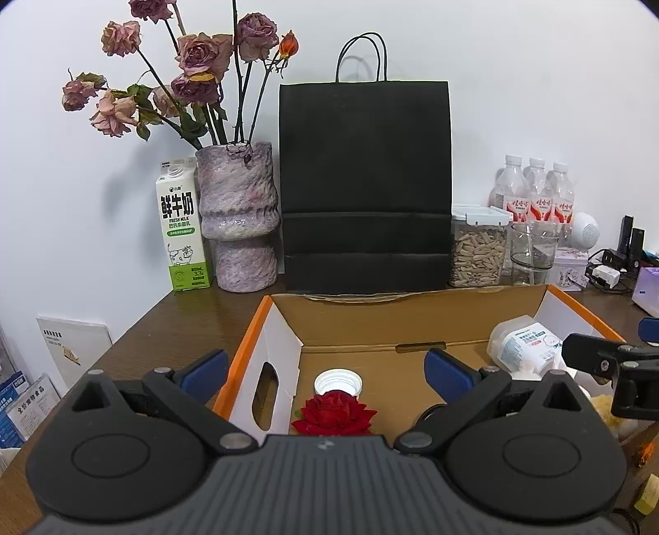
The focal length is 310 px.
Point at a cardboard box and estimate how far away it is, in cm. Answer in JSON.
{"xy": [387, 324], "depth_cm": 31.9}
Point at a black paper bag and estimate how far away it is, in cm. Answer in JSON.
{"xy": [365, 185], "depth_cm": 42.7}
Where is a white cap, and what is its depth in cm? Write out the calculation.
Pixel: (338, 381)
Edge pixels: (314, 381), (362, 383)
Size in pixels = √((362 − 314)² + (383 − 381)²) = 48 px
True size ≈ 4.3 cm
Distance = focal length × true size ÷ size in pixels = 310 × 4.3 ÷ 48 = 27.8 cm
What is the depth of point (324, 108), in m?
0.397
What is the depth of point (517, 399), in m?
0.078
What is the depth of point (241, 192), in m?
0.428
